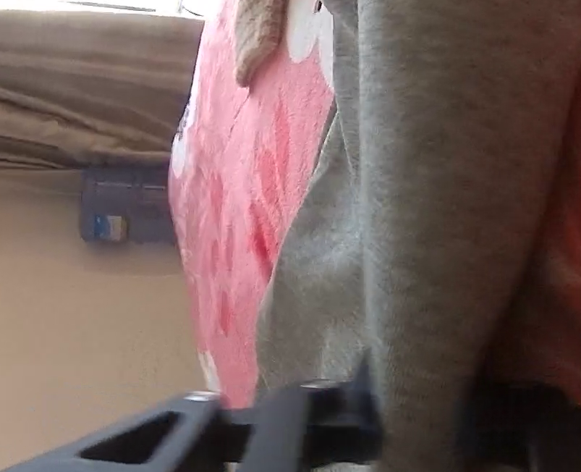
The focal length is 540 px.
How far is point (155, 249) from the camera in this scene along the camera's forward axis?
186.1cm

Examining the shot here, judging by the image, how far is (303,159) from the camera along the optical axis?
321 mm

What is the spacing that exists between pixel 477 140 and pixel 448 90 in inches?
0.40

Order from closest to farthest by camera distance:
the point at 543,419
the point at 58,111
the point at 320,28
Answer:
the point at 543,419
the point at 320,28
the point at 58,111

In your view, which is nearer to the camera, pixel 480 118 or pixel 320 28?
pixel 480 118

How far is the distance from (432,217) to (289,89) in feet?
0.967

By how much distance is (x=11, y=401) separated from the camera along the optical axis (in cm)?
139.4

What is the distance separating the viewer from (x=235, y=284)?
48.4 cm

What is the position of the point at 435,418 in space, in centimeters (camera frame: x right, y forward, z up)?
(2.7, 9.5, -3.4)

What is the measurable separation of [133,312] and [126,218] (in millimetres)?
314

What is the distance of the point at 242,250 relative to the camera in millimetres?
466

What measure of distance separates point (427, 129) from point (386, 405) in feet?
0.171

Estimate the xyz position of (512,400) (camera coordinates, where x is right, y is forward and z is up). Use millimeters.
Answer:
(39, 88, -30)

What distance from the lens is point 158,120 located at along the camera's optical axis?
5.703ft

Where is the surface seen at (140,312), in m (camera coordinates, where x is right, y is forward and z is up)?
(-0.527, 1.805, -0.251)

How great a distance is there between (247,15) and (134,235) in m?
1.482

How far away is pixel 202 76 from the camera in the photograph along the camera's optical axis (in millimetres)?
802

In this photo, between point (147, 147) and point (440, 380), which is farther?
point (147, 147)

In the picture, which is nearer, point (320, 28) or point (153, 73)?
point (320, 28)

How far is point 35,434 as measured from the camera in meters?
1.330

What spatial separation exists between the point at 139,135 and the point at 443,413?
5.835ft

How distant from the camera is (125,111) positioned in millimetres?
1699

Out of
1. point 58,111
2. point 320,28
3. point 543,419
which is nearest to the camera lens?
point 543,419
